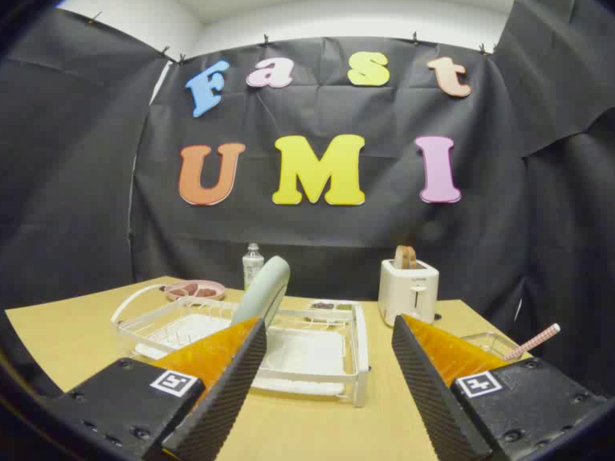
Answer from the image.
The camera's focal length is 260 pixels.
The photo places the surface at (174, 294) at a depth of 70.4 cm.
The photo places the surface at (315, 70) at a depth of 93.0 cm.
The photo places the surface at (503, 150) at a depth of 78.8 cm.
